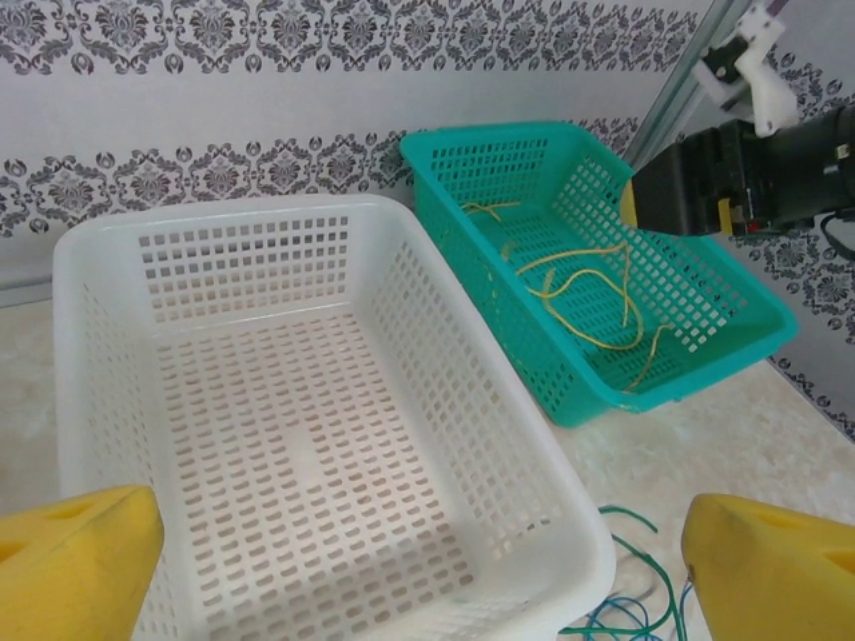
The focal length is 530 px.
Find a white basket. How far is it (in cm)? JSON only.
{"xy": [277, 361], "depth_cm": 44.0}
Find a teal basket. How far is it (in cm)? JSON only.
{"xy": [551, 167], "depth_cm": 65.1}
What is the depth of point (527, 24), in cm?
51.3
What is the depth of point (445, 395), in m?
0.41
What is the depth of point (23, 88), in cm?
35.7
